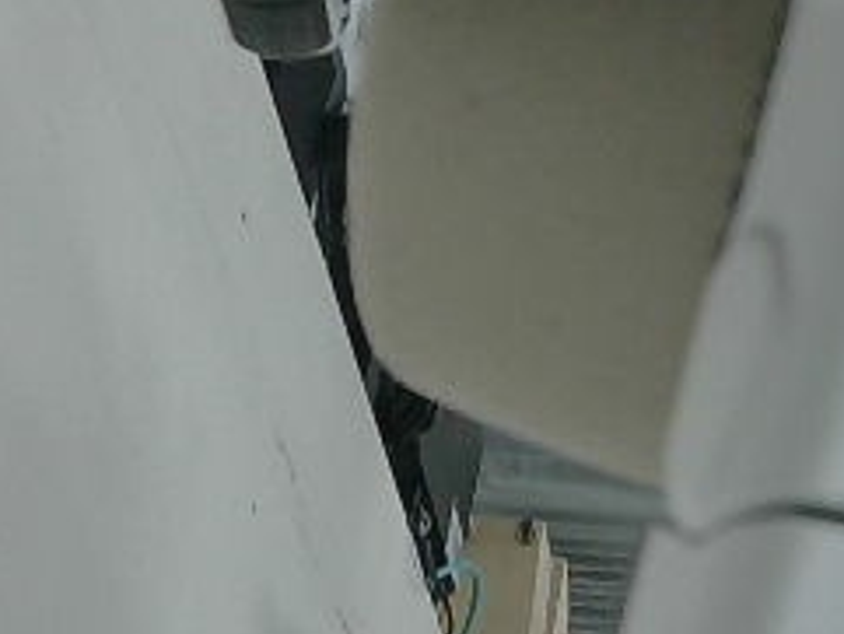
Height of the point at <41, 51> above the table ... 0.00 metres
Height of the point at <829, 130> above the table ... 0.27 metres
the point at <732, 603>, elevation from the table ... 0.26 metres
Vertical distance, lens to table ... 0.27 metres
